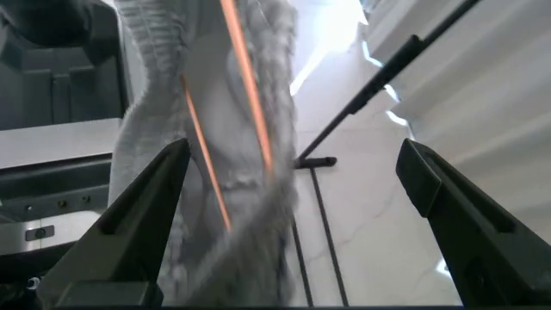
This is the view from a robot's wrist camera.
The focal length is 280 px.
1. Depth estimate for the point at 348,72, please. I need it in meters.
1.558
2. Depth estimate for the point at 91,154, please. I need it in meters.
0.344
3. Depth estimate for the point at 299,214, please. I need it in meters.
1.151
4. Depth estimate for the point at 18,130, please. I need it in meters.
0.336
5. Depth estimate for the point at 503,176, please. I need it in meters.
1.072
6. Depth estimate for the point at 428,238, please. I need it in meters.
1.271
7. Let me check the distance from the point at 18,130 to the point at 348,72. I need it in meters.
1.488
